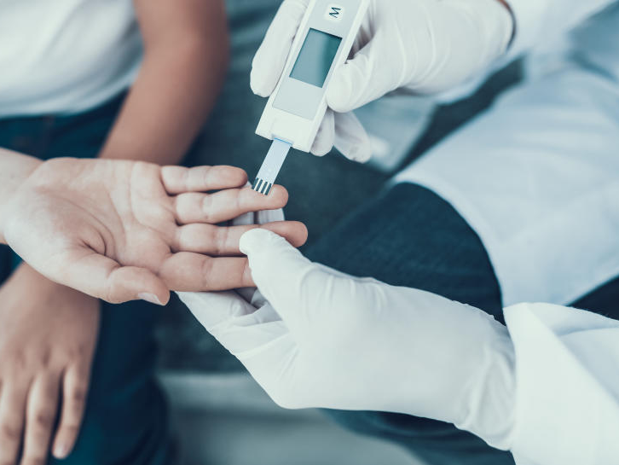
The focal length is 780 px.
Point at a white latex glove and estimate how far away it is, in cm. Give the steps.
Pixel: (362, 342)
Edge pixels: (178, 293), (513, 391)
Size in the image = sqrt((513 - 178)**2 + (391 - 293)**2) = 349 px
Real size ~ 17.5 cm
Depth = focal length * real size / size in the image = 780 * 17.5 / 349 = 39.1 cm
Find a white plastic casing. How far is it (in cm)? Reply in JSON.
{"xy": [304, 93], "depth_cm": 41.7}
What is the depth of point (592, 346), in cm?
38.1
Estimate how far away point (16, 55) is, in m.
0.517
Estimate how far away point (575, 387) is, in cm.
36.7
